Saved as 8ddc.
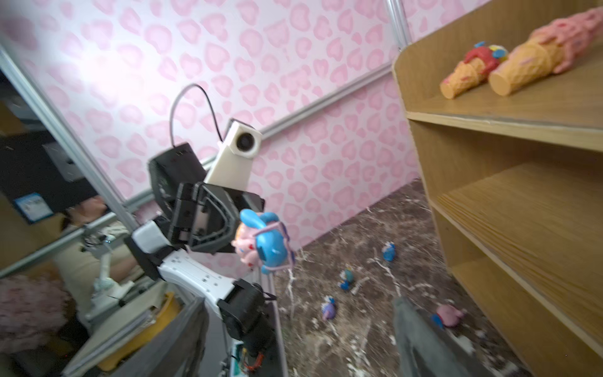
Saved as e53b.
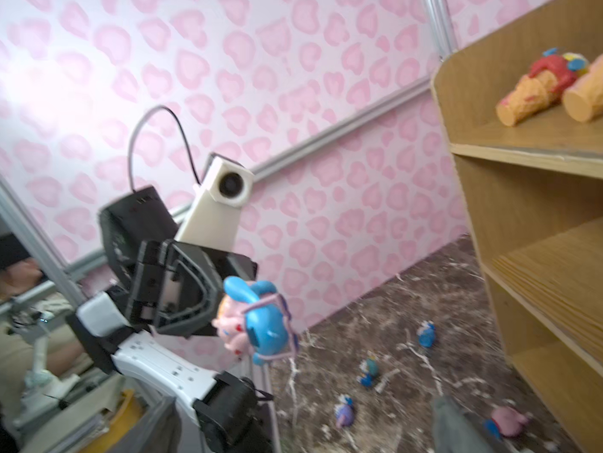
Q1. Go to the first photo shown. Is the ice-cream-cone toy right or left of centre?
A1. right

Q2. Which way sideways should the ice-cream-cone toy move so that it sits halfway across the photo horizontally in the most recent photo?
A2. left

